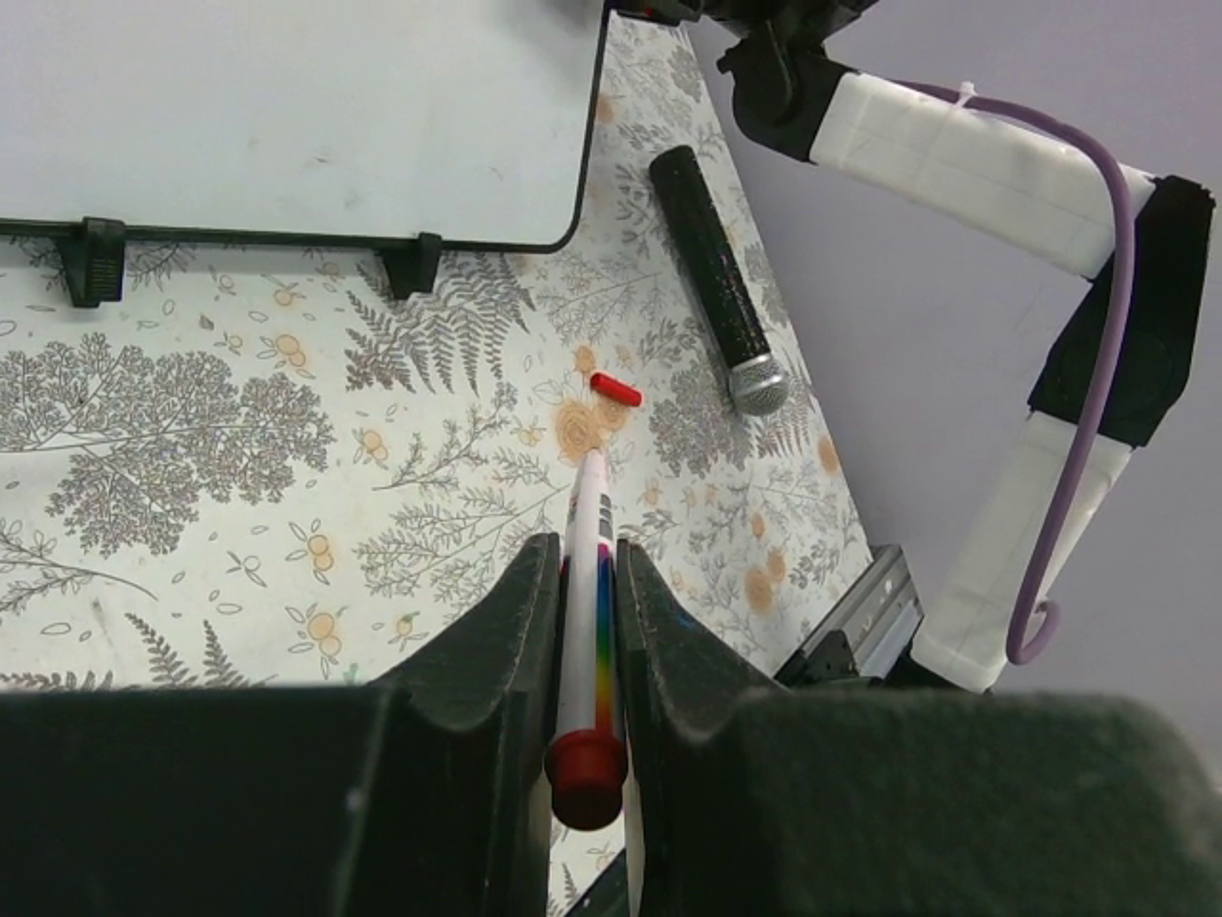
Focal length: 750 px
If the lens is focused on the black microphone, should I tell the photographer to turn the focus nearer or farther to sharpen the red cap @ (587, 763)?
A. nearer
B. farther
A.
If a function returns true when its first argument is farther from the camera, does `check(the black microphone, the red cap @ (587, 763))` return true?
A. no
B. yes
B.
If you crop this photo from the bottom edge upward, is the red cap @ (587, 763) the last of the two to be cut away, compared with the black microphone?
A. no
B. yes
A.
